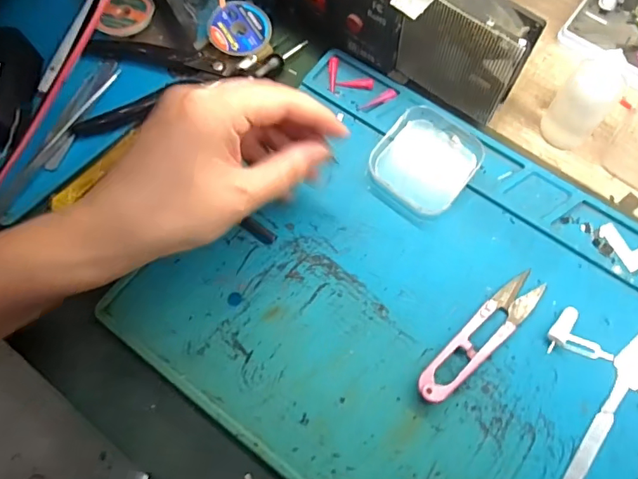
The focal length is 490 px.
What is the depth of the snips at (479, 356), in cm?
29.2
